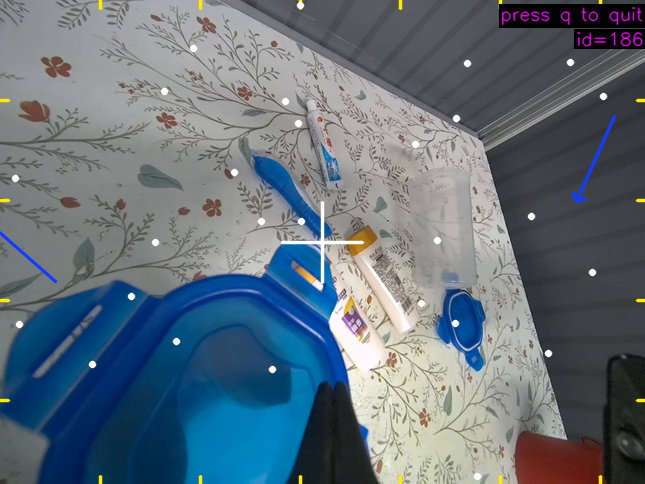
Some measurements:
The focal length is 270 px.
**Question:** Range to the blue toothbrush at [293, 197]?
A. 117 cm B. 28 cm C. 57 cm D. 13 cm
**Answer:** B.

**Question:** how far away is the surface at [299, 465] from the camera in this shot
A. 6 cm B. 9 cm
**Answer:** A.

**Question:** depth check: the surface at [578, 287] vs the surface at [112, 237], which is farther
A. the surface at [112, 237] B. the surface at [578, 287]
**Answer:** B.

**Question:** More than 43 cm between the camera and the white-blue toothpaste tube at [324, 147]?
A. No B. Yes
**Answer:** A.

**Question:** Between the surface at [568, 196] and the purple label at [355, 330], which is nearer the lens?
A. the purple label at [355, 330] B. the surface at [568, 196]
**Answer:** A.

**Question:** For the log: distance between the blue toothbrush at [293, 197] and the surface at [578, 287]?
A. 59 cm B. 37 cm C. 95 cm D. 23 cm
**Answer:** A.

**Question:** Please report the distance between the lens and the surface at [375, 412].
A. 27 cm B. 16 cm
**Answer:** A.

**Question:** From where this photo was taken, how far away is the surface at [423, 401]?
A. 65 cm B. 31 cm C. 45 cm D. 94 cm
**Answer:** B.

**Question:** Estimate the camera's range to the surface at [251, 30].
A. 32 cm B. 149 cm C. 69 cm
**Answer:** A.

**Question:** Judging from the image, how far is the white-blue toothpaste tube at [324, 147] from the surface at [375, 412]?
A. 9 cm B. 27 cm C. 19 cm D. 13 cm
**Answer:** B.

